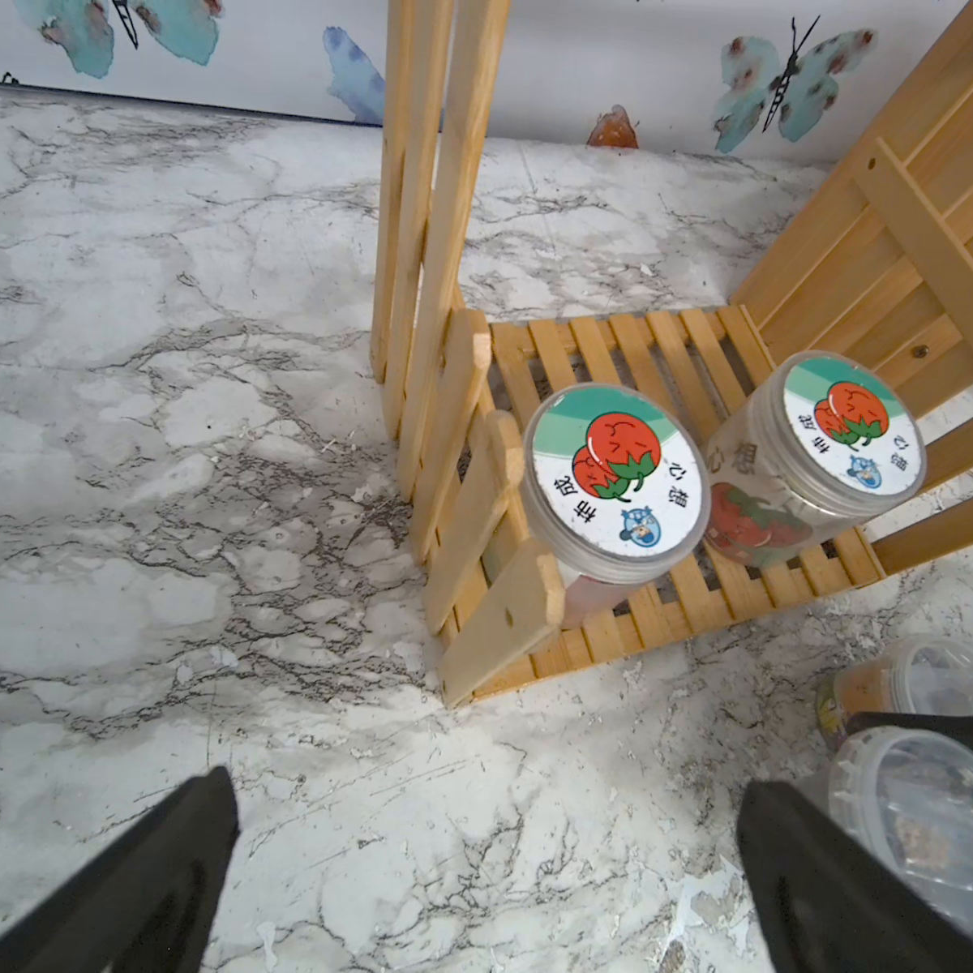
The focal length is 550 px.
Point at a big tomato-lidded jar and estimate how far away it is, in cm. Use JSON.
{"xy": [815, 457], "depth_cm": 24.9}
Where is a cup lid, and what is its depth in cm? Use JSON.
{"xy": [615, 468], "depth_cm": 22.4}
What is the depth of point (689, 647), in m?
0.317
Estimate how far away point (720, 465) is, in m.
0.299
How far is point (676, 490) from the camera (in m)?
0.226
